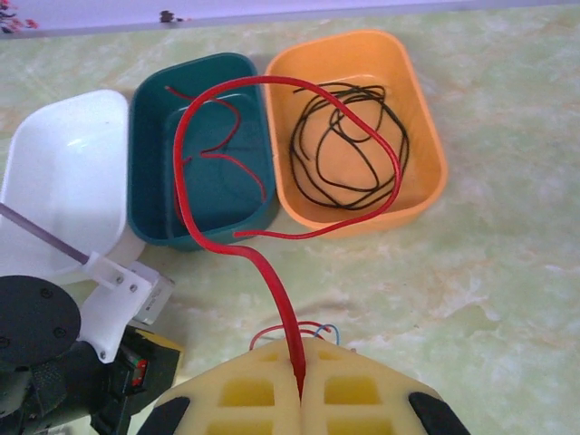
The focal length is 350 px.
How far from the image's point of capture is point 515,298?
337 millimetres

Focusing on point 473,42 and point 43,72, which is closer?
point 473,42

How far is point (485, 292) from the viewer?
34.4 cm

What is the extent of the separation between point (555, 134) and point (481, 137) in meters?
0.077

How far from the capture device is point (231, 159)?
0.446 meters

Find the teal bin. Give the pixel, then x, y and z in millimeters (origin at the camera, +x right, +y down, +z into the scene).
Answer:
(149, 163), at (-177, -68, 437)

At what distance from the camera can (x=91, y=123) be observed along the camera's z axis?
0.495m

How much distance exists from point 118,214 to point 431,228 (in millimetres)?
381

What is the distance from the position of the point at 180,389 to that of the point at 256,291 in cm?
32.2

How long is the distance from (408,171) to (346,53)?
0.169m

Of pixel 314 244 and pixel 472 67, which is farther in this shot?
pixel 472 67

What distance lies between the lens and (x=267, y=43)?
20.79 inches

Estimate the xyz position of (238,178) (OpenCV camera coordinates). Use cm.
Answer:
(-6.7, -5.0, 44.0)

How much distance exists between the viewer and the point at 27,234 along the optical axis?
42.9 centimetres

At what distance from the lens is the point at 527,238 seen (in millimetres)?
355

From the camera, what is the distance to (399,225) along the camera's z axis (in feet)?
1.216

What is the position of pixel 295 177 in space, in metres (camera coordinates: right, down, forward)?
(0.004, -0.049, 0.423)

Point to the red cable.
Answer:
[179,172]

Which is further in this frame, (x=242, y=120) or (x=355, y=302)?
(x=242, y=120)

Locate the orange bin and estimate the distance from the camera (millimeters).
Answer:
[426,154], 367 millimeters
